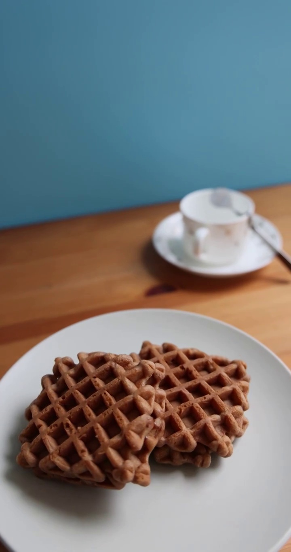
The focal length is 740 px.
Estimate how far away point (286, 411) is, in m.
0.578
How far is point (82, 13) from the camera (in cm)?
73.3
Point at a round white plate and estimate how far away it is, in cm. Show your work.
Position in the image: (241, 266)
Endpoints: (154, 244), (280, 247)
Size in pixels = √((280 - 154)² + (247 - 244)²) = 126 px
Real size ≈ 13.2 cm
Distance = focal length · real size / size in pixels = 740 · 13.2 / 126 = 77.5 cm
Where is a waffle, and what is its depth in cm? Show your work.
Position in the image: (95, 421)
Endpoints: (24, 467), (163, 371)
Size in pixels = √((163 - 24)² + (467 - 371)²) = 169 px
Real size ≈ 12.4 cm
Distance = focal length · real size / size in pixels = 740 · 12.4 / 169 = 54.3 cm
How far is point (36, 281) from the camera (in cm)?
74.7
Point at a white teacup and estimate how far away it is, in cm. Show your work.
Position in the image: (215, 227)
Endpoints: (204, 262), (228, 190)
Size in pixels = √((228 - 204)² + (262 - 190)²) = 76 px
Real size ≈ 7.6 cm
Distance = focal length · real size / size in pixels = 740 · 7.6 / 76 = 74.0 cm
